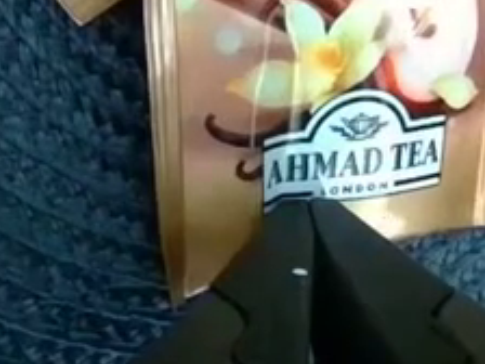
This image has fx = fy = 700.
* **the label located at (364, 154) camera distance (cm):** 10
